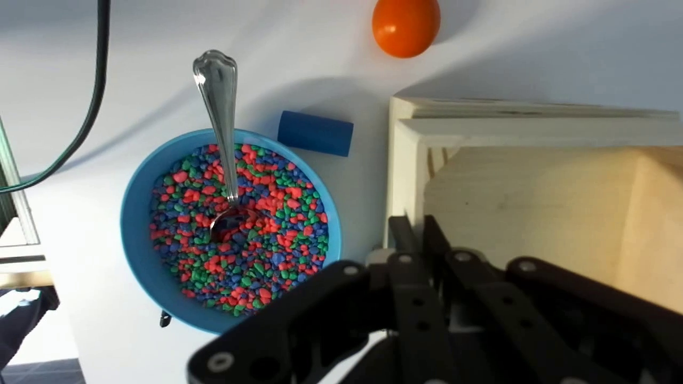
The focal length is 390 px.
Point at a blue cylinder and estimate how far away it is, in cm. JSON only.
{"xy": [316, 133], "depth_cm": 32.1}
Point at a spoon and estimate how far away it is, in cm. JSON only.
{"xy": [215, 87], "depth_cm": 22.8}
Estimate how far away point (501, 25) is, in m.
0.32
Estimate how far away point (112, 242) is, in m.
0.38
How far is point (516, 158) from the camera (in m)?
0.21
